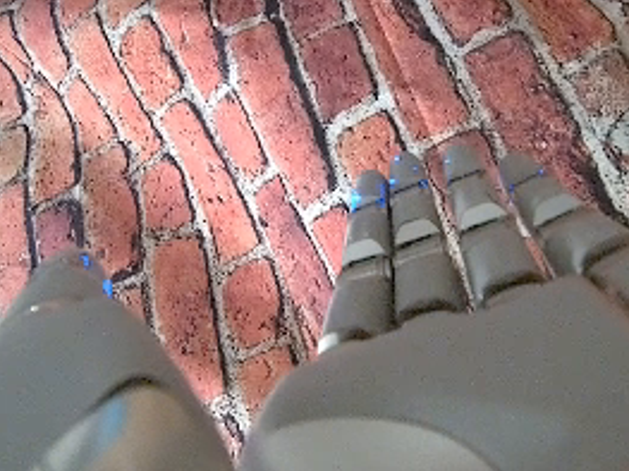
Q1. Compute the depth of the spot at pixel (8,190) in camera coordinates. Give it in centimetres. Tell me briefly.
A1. Seen from the camera, the spot at pixel (8,190) lies at a depth of 71.7 cm.

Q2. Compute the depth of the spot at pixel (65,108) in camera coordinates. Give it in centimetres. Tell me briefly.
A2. Seen from the camera, the spot at pixel (65,108) lies at a depth of 72.8 cm.

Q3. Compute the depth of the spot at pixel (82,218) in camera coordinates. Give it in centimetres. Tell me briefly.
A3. Seen from the camera, the spot at pixel (82,218) lies at a depth of 65.5 cm.

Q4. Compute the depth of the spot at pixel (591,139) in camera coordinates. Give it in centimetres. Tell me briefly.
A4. Seen from the camera, the spot at pixel (591,139) lies at a depth of 43.1 cm.

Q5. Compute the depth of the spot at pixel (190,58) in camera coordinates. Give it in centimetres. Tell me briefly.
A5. Seen from the camera, the spot at pixel (190,58) lies at a depth of 59.1 cm.

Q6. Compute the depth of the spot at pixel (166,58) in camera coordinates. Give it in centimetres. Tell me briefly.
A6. Seen from the camera, the spot at pixel (166,58) lies at a depth of 60.8 cm.

